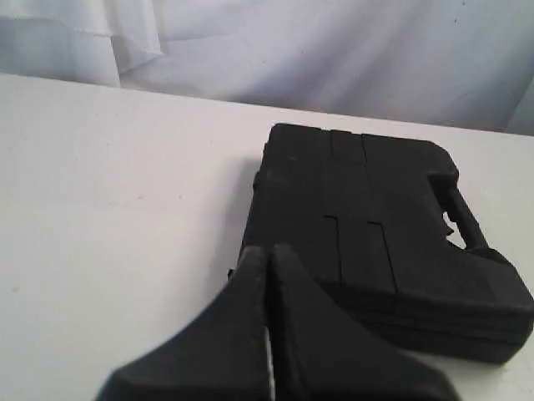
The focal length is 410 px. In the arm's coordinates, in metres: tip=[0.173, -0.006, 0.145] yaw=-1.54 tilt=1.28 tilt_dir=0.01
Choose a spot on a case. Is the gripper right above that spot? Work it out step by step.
Case: pixel (384, 233)
Spot straight below the gripper: below the picture
Gap right in the picture ~ 0.103 m
Gap up in the picture ~ 0.157 m
Picture right, in the arm's axes = (cos(yaw), sin(yaw)) = (cos(-1.54), sin(-1.54)) = (0.031, -1.000)
Picture up, in the arm's axes = (-sin(yaw), cos(yaw)) = (1.000, 0.031)
Move = gap right * picture right + gap up * picture up = 0.103 * (0.031, -1.000) + 0.157 * (1.000, 0.031) = (0.160, -0.098) m
New position = tip + move = (0.173, -0.006) + (0.160, -0.098) = (0.333, -0.104) m
Length of the move = sqrt(0.160**2 + (-0.098)**2) = 0.188 m
Lined up (within 0.02 m)? 0.188 >= 0.02, so no
